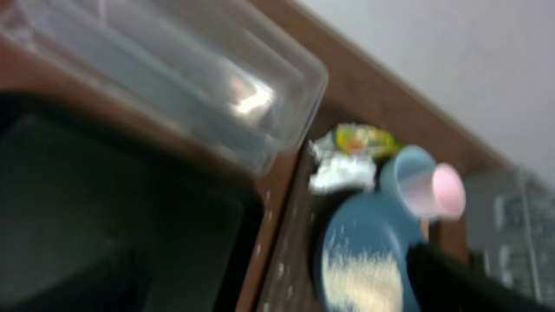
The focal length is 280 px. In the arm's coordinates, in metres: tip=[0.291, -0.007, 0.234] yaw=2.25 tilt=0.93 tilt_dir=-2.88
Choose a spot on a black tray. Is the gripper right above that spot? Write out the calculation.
Black tray: pixel (130, 225)
Spot straight below the gripper: (166, 260)
Error right in the picture ≈ -0.040 m
Error up in the picture ≈ 0.033 m
Picture right, in the arm's axes = (cos(yaw), sin(yaw)) = (cos(2.25), sin(2.25)) = (-0.628, 0.778)
Picture up, in the arm's axes = (-sin(yaw), cos(yaw)) = (-0.778, -0.628)
Move = error right · picture right + error up · picture up = -0.040 · (-0.628, 0.778) + 0.033 · (-0.778, -0.628) = (-0.001, -0.052) m
New position = tip + move = (0.291, -0.007) + (-0.001, -0.052) = (0.290, -0.059) m
Distance to move = √((-0.001)² + (-0.052)²) = 0.052 m
Lined up (within 0.02 m)? 0.052 ≥ 0.02, so no
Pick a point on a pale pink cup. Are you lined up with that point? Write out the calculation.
Pale pink cup: pixel (432, 190)
Spot straight below the gripper: (166, 260)
Error right in the picture ≈ 0.334 m
Error up in the picture ≈ 0.099 m
Picture right, in the arm's axes = (cos(yaw), sin(yaw)) = (cos(2.25), sin(2.25)) = (-0.628, 0.778)
Picture up, in the arm's axes = (-sin(yaw), cos(yaw)) = (-0.778, -0.628)
Move = error right · picture right + error up · picture up = 0.334 · (-0.628, 0.778) + 0.099 · (-0.778, -0.628) = (-0.287, 0.198) m
New position = tip + move = (0.291, -0.007) + (-0.287, 0.198) = (0.004, 0.191) m
Distance to move = √((-0.287)² + 0.198²) = 0.349 m
Lined up (within 0.02 m)? 0.349 ≥ 0.02, so no
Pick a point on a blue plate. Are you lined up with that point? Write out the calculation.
Blue plate: pixel (370, 224)
Spot straight below the gripper: (166, 260)
Error right in the picture ≈ 0.286 m
Error up in the picture ≈ 0.057 m
Picture right, in the arm's axes = (cos(yaw), sin(yaw)) = (cos(2.25), sin(2.25)) = (-0.628, 0.778)
Picture up, in the arm's axes = (-sin(yaw), cos(yaw)) = (-0.778, -0.628)
Move = error right · picture right + error up · picture up = 0.286 · (-0.628, 0.778) + 0.057 · (-0.778, -0.628) = (-0.224, 0.187) m
New position = tip + move = (0.291, -0.007) + (-0.224, 0.187) = (0.067, 0.180) m
Distance to move = √((-0.224)² + 0.187²) = 0.292 m
Lined up (within 0.02 m)? 0.292 ≥ 0.02, so no
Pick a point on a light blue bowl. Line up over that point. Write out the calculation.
Light blue bowl: pixel (413, 160)
Spot straight below the gripper: (166, 260)
Error right in the picture ≈ 0.362 m
Error up in the picture ≈ 0.162 m
Picture right, in the arm's axes = (cos(yaw), sin(yaw)) = (cos(2.25), sin(2.25)) = (-0.628, 0.778)
Picture up, in the arm's axes = (-sin(yaw), cos(yaw)) = (-0.778, -0.628)
Move = error right · picture right + error up · picture up = 0.362 · (-0.628, 0.778) + 0.162 · (-0.778, -0.628) = (-0.353, 0.180) m
New position = tip + move = (0.291, -0.007) + (-0.353, 0.180) = (-0.062, 0.173) m
Distance to move = √((-0.353)² + 0.180²) = 0.396 m
Lined up before the move (within 0.02 m)? 0.396 ≥ 0.02, so no
